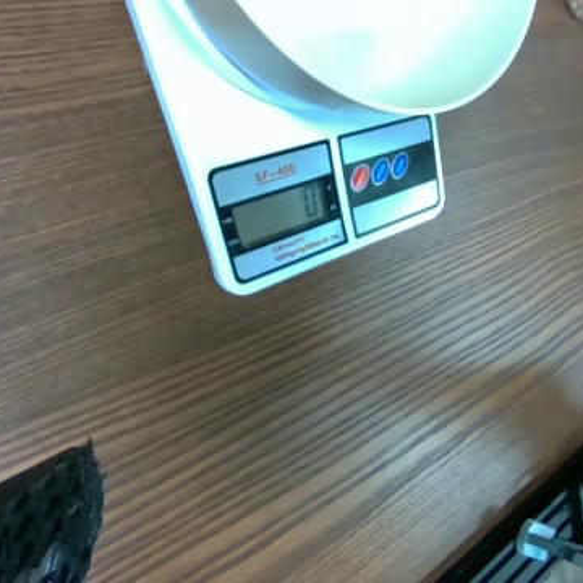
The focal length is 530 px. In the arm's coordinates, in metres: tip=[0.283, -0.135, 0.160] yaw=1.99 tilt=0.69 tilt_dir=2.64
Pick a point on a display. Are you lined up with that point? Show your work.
Display: pixel (289, 209)
Spot straight below the gripper: (143, 344)
Error right in the picture ≈ 0.066 m
Error up in the picture ≈ 0.065 m
Picture right, in the arm's axes = (cos(yaw), sin(yaw)) = (cos(1.99), sin(1.99)) = (-0.407, 0.913)
Picture up, in the arm's axes = (-sin(yaw), cos(yaw)) = (-0.913, -0.407)
Move = error right × picture right + error up × picture up = 0.066 × (-0.407, 0.913) + 0.065 × (-0.913, -0.407) = (-0.086, 0.034) m
New position = tip + move = (0.283, -0.135) + (-0.086, 0.034) = (0.197, -0.101) m
Length of the move = √((-0.086)² + 0.034²) = 0.092 m
Lined up (within 0.02 m)? 0.092 ≥ 0.02, so no
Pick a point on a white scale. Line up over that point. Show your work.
White scale: pixel (314, 180)
Spot straight below the gripper: (143, 344)
Error right in the picture ≈ 0.080 m
Error up in the picture ≈ 0.081 m
Picture right, in the arm's axes = (cos(yaw), sin(yaw)) = (cos(1.99), sin(1.99)) = (-0.407, 0.913)
Picture up, in the arm's axes = (-sin(yaw), cos(yaw)) = (-0.913, -0.407)
Move = error right × picture right + error up × picture up = 0.080 × (-0.407, 0.913) + 0.081 × (-0.913, -0.407) = (-0.107, 0.040) m
New position = tip + move = (0.283, -0.135) + (-0.107, 0.040) = (0.176, -0.095) m
Length of the move = √((-0.107)² + 0.040²) = 0.114 m
Lined up to begin with (within 0.02 m)? 0.114 ≥ 0.02, so no
